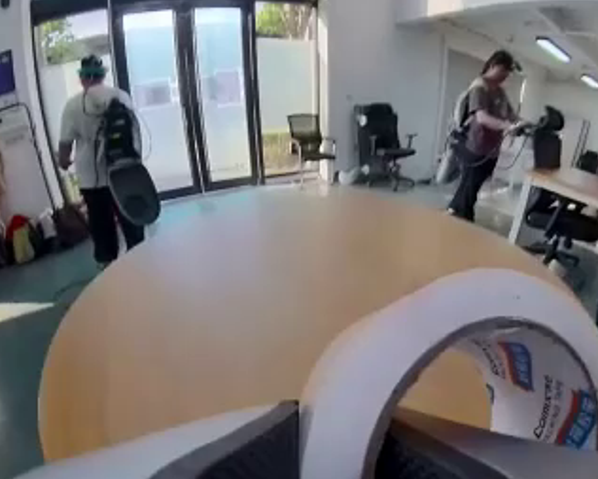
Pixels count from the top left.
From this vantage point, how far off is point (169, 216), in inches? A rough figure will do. 125 inches
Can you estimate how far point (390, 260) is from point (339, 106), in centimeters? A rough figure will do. 388 centimeters
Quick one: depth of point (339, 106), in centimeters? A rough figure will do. 391 centimeters
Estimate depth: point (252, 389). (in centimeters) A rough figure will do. 32 centimeters
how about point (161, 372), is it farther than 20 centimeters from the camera yes
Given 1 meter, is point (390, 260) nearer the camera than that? yes
